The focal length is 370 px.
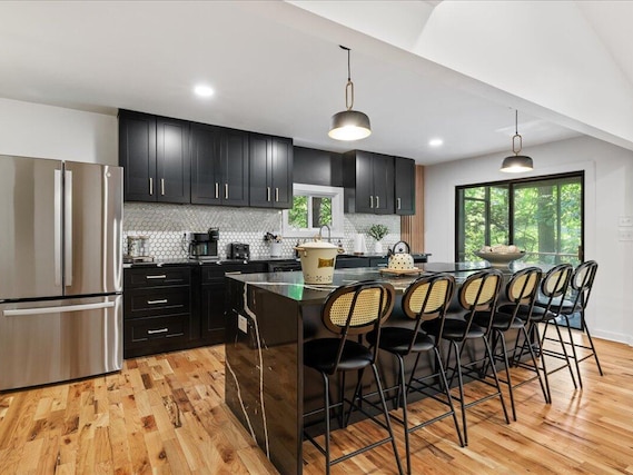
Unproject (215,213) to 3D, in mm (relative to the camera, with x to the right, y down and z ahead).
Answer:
(-1285, -310, 4725)

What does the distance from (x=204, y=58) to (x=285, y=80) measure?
70 cm

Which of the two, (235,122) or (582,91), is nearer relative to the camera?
(582,91)

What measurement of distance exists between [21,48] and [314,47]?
2.03 metres

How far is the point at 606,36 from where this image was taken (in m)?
3.39

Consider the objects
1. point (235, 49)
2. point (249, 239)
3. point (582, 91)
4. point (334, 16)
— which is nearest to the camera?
point (334, 16)

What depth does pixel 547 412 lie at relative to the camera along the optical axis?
8.73 ft

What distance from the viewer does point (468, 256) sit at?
630 cm

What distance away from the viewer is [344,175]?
5850mm

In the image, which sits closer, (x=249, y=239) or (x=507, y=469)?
(x=507, y=469)

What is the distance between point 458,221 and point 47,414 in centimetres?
593

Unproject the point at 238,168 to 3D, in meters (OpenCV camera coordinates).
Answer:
(-0.95, -0.84, 4.53)

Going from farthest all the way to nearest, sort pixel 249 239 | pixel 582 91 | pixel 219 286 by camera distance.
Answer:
pixel 249 239, pixel 219 286, pixel 582 91

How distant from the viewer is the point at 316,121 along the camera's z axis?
14.0 ft

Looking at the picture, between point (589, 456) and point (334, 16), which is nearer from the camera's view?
point (334, 16)

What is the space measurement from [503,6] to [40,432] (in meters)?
4.03

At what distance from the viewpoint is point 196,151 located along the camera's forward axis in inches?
167

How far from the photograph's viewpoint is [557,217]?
514 centimetres

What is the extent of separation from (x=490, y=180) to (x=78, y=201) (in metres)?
5.48

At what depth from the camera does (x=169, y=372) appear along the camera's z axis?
11.1ft

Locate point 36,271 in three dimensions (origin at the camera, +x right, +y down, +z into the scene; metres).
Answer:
(-2.27, 0.28, 3.00)

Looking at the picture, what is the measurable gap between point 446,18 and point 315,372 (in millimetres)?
2179

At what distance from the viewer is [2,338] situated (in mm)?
2909
